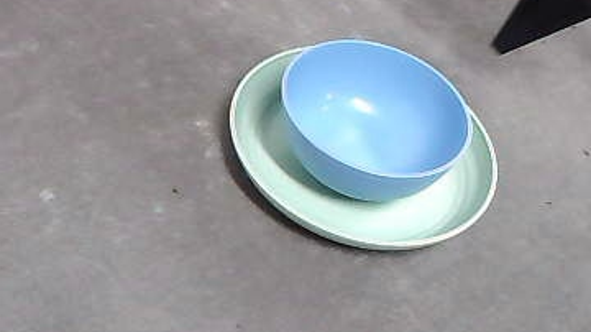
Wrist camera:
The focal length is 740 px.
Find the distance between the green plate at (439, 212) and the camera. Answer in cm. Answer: From where the picture was taken, the green plate at (439, 212) is about 53.5 cm away.
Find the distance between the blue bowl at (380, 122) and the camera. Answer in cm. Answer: From where the picture was taken, the blue bowl at (380, 122) is about 56.8 cm away.
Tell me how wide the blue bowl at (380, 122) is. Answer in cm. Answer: The estimated width of the blue bowl at (380, 122) is 13.3 cm.
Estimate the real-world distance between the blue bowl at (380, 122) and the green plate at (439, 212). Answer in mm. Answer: The distance separating the blue bowl at (380, 122) and the green plate at (439, 212) is roughly 86 mm.
